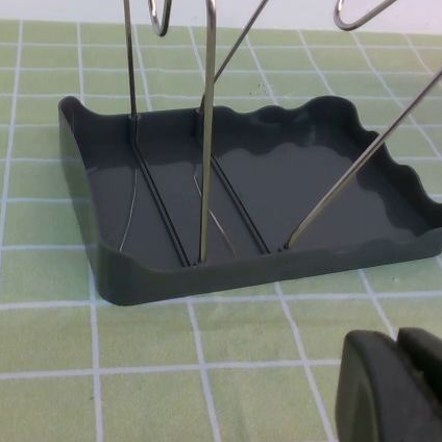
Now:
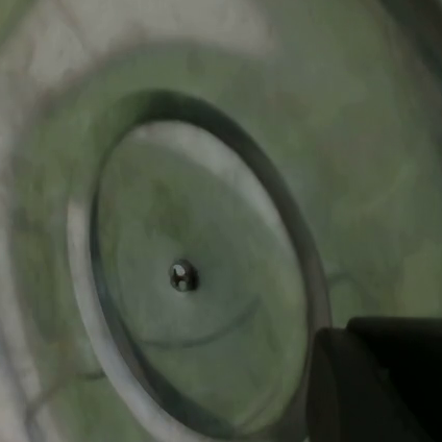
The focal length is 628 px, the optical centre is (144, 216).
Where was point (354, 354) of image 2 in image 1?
on the gripper
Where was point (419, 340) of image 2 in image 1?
on the gripper
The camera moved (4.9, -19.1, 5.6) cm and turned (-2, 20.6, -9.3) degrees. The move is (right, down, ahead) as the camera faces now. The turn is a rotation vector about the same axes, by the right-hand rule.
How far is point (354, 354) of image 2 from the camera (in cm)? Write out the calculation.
Match in image 1: it moves with the camera, so can't triangulate
Depth ≈ 9.9 cm
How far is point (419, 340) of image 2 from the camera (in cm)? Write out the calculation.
Match in image 1: it moves with the camera, so can't triangulate
Depth ≈ 10.1 cm
